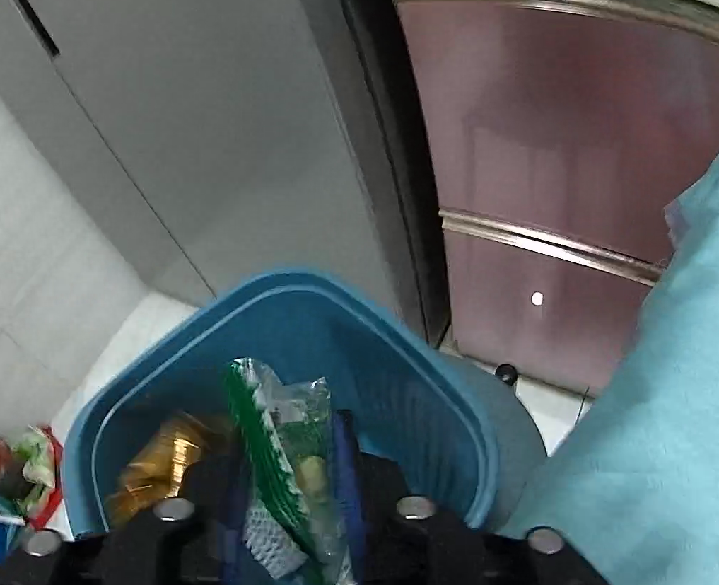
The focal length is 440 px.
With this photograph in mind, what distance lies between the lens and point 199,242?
34.30 inches

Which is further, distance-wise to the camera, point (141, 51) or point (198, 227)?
point (198, 227)

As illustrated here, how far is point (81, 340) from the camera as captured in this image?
1.164m

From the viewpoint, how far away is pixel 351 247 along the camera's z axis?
654mm

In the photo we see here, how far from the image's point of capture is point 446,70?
42.2cm

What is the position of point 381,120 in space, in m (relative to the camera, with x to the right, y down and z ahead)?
(0.035, -0.227, 0.542)

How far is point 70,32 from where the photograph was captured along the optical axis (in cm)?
47.5

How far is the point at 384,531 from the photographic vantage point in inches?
2.87

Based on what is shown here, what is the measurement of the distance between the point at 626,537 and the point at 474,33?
428 mm

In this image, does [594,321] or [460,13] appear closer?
[460,13]

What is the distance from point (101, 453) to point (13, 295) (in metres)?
1.067

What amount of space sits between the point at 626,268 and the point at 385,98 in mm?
376

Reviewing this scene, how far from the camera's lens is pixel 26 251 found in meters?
0.931

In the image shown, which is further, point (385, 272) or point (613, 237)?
point (385, 272)

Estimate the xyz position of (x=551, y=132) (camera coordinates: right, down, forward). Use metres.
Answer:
(0.212, -0.172, 0.413)

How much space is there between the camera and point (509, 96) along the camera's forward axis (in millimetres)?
407

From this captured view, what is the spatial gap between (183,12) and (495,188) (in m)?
0.434

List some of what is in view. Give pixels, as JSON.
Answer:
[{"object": "green wrapper", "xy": [286, 453]}]
